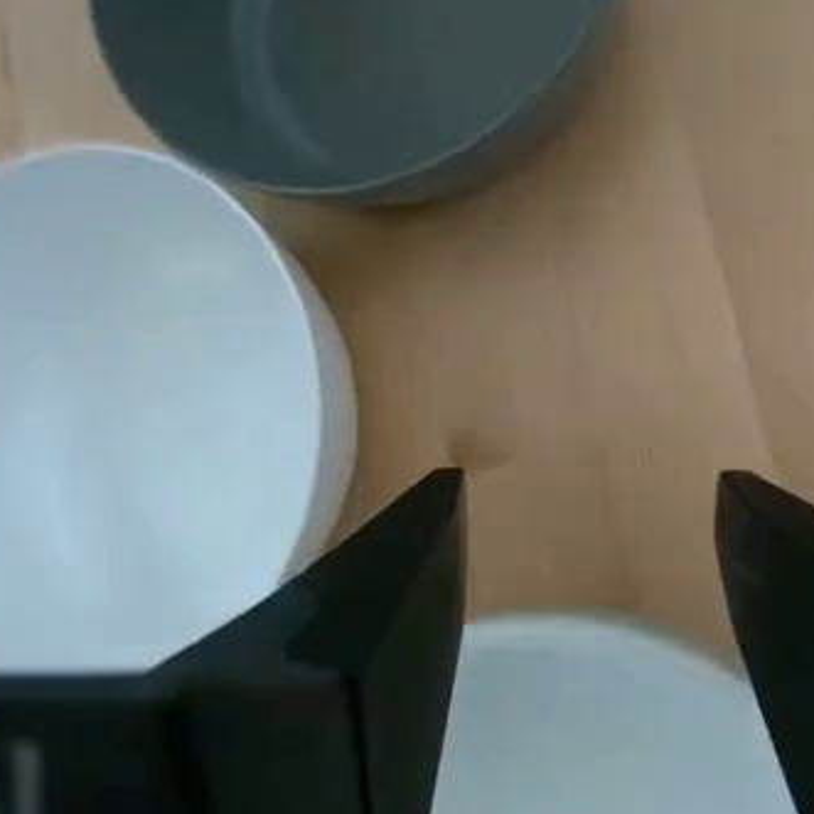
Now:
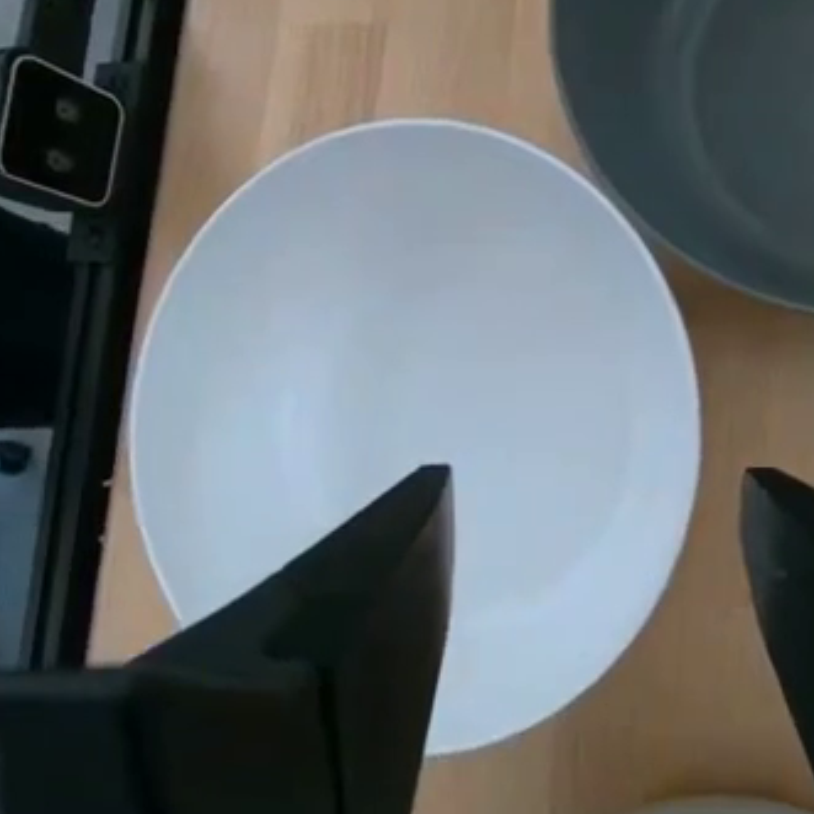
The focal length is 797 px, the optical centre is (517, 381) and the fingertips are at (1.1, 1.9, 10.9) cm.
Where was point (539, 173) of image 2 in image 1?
[136, 172]
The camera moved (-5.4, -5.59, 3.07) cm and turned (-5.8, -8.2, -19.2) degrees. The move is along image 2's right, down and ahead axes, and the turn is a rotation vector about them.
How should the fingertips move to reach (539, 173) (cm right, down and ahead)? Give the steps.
Match in image 1: (136, 172)
Lens distortion: small
With the camera's turn undone = (136, 172) rotated by (5.8, 8.2, 19.2) degrees = (354, 2)
Shift in x = 354 - 539 = -185 px
Pixels from centre = 354 - 517 = -163 px
Depth = (focal length * move right - pixels from centre * move ahead) / shift = (797 * (-5.4) - (-163) * 3.07) / (-185) = (-4303.8 - (-500.41)) / (-185) = -3803.39 / (-185) = 20.6 cm
Right of the camera = (x - centre x) * depth / focal length = (539 - 517) * 20.6 / 797 = 0.6 cm
Down from the camera = (y - centre y) * depth / focal length = (173 - 381) * 20.6 / 797 = -5.4 cm
From the fingertips = (right, down, depth) - fingertips = (0.6, -5.4, 20.6) - (1.1, 1.9, 10.9) = (-0.5, -7.3, 9.7) cm
Between the fingers? no
